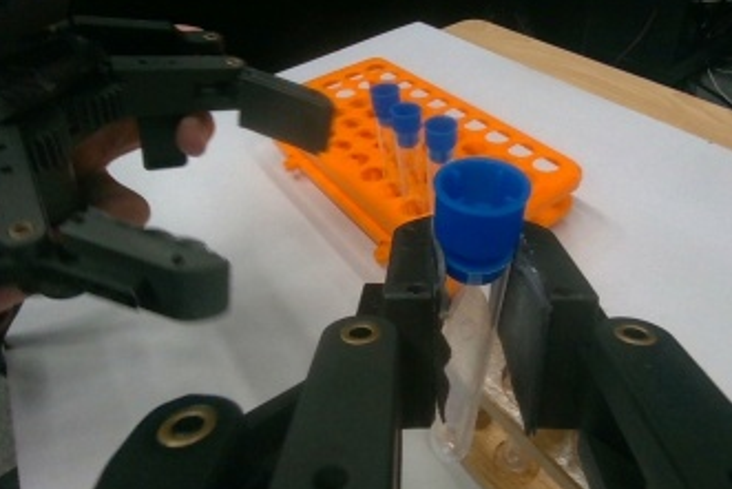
<question>If the blue cap seen at x=483, y=186 were pushed to the blue-capped test tube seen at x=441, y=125, would it move closer to the viewer or farther from the viewer?</question>
<answer>farther</answer>
<question>Keeping the blue cap seen at x=483, y=186 where it is, which way must the orange rack seen at x=346, y=171 be moved to reach it, right or left?</question>
<answer>right</answer>
<question>Measured from the camera, is the orange rack seen at x=346, y=171 farther or closer than the blue cap seen at x=483, y=186?</question>
<answer>farther</answer>
<question>Does the blue cap seen at x=483, y=186 exceed the width that fits between gripper fingers opened to 2.9 cm?</question>
<answer>no</answer>
